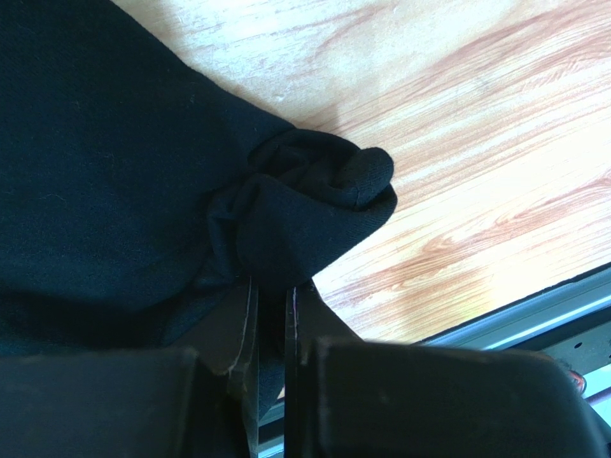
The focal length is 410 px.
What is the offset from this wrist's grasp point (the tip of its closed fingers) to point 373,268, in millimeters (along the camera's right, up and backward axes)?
(45, -2, -48)

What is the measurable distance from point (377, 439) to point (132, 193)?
12.1cm

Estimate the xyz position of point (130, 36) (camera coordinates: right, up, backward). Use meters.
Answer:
(-0.047, 0.052, -0.106)

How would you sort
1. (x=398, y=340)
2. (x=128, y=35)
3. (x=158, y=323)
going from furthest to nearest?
(x=398, y=340) → (x=158, y=323) → (x=128, y=35)

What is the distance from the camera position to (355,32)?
0.422 feet

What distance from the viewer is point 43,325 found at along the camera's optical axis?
0.140m

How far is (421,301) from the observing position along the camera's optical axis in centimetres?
22.6

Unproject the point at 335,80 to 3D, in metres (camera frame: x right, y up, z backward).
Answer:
(0.010, 0.049, -0.135)

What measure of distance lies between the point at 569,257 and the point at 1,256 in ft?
0.923

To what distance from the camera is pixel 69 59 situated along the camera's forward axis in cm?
10.4

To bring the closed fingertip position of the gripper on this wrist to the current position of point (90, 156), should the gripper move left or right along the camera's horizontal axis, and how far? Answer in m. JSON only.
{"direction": "left", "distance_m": 0.052}

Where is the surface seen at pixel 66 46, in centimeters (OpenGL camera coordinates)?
(-6.3, 4.8, -10.2)

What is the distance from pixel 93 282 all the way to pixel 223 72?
0.285ft

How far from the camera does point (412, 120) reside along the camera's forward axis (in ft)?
0.509

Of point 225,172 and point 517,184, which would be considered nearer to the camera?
point 225,172

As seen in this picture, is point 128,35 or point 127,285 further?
point 127,285

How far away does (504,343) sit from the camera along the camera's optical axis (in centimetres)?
28.3

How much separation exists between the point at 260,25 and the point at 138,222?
0.244 feet

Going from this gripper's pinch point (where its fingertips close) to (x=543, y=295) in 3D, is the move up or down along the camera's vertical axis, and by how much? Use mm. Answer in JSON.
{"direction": "down", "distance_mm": 25}

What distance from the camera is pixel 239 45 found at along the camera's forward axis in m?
0.118

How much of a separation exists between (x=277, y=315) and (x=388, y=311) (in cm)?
11.4

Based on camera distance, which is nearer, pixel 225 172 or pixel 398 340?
pixel 225 172

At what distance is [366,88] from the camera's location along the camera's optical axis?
0.462 feet

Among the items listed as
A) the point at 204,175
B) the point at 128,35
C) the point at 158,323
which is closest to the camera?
the point at 128,35

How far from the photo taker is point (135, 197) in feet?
0.432

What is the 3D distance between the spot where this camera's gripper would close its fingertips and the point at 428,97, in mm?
86

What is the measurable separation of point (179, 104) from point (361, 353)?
0.351ft
